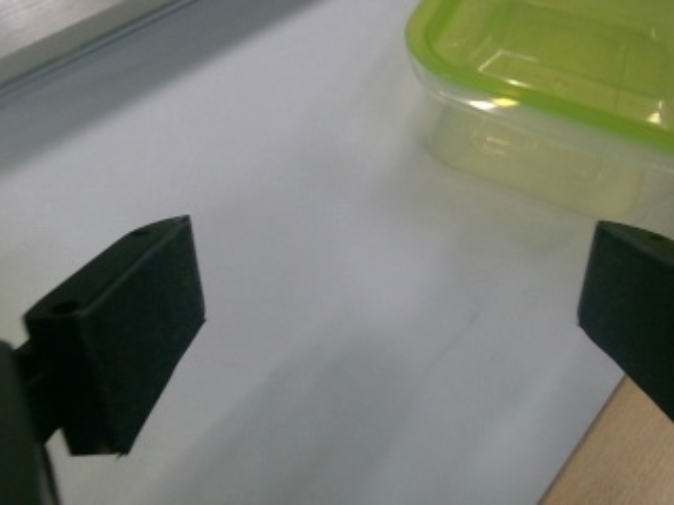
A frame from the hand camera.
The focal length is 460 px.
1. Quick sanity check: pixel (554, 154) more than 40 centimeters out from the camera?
No
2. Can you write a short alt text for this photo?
A robot gripper's view of a pale tabletop with a lidded see-through container near the top right corner.
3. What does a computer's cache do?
It keeps recently or often used data close at hand so the computer can get to it faster.
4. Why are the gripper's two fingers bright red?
They aren't red; both of the gripper's fingers are black.
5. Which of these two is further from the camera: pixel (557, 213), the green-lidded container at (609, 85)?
green-lidded container at (609, 85)
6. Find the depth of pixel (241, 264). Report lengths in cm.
15.5
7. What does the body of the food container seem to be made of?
It seems to be made of clear plastic or glass.
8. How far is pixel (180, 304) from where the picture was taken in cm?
9.3
